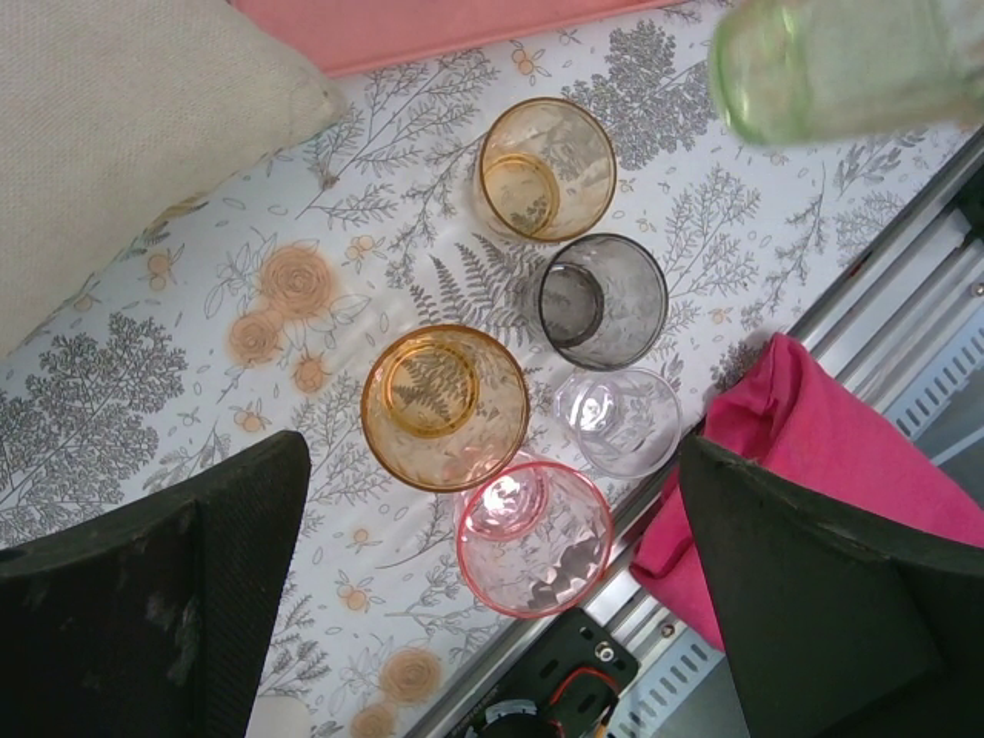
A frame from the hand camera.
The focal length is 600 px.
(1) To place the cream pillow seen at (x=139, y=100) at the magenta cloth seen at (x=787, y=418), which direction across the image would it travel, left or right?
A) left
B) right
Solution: B
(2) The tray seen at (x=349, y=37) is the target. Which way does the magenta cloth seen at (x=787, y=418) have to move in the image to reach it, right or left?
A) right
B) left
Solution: B
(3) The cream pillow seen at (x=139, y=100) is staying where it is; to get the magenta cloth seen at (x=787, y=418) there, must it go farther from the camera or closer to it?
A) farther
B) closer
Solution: B
